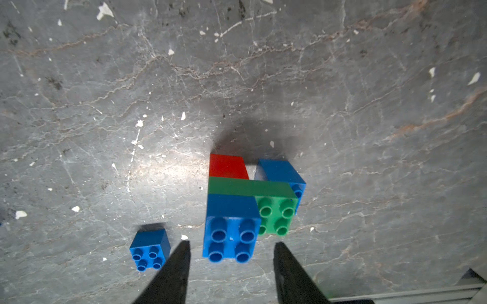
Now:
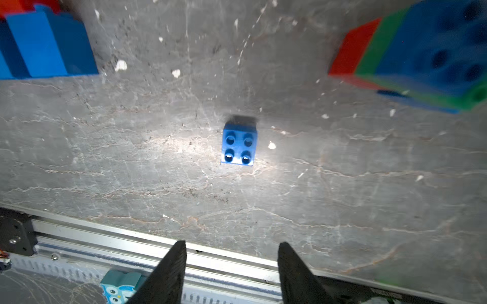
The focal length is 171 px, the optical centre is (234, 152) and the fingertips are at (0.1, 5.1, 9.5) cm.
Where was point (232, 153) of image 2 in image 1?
[144, 264]
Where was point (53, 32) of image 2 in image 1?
out of view
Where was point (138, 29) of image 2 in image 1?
[24, 187]
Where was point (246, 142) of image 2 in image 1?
[150, 255]
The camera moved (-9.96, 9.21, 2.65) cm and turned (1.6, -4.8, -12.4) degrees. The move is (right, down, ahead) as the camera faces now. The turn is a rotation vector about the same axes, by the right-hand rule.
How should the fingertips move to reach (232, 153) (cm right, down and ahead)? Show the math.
In image 1: (144, 264)
Lens distortion: small
Without the rotation = (144, 264) rotated by (-1.6, 4.8, 12.4) degrees = (139, 246)
Disparity in x = 139 − 232 = -93 px
Pixels from centre = 139 − 234 = -95 px
Depth = (focal length × move right − pixels from centre × move ahead) ÷ disparity = (171 × (-9.96) − (-95) × 2.65) ÷ (-93) = (-1703.16 − (-251.75)) ÷ (-93) = -1451.41 ÷ (-93) = 15.6 cm
Right of the camera = (x − centre x) × depth ÷ focal length = (232 − 234) × 15.6 ÷ 171 = -0.2 cm
Down from the camera = (y − centre y) × depth ÷ focal length = (153 − 152) × 15.6 ÷ 171 = 0.1 cm
From the fingertips = (right, down, depth) − fingertips = (-0.2, 0.1, 15.6) − (0.1, 5.1, 9.5) = (-0.3, -5.0, 6.1) cm
Between the fingers? no
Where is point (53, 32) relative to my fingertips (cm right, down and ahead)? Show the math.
In image 1: out of view, so can't triangulate
Estimated depth ≈ 12.5 cm
Right of the camera ≈ -13.3 cm
Down from the camera ≈ -8.3 cm
From the fingertips = (right, down, depth) − fingertips = (-13.3, -8.3, 12.5) − (0.1, 5.1, 9.5) = (-13.4, -13.4, 3.0) cm
Between the fingers? no
